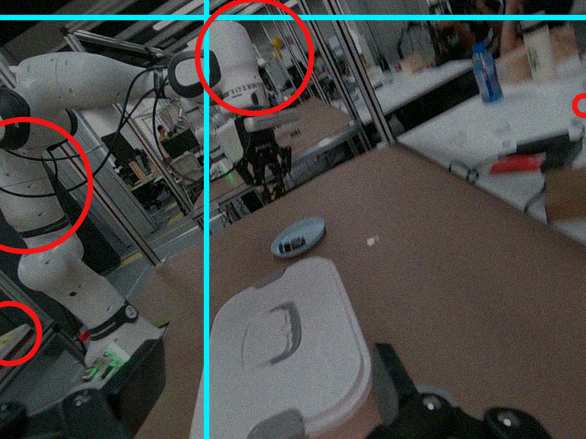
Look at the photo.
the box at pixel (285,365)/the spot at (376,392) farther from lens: The box at pixel (285,365).
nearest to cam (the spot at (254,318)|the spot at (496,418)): The spot at (496,418).
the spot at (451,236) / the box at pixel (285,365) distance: 485 millimeters.
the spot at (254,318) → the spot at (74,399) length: 467 millimeters.
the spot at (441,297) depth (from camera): 620 millimeters.
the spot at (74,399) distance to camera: 106 millimeters.
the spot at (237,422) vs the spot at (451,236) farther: The spot at (451,236).
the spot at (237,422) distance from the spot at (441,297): 401 millimeters.
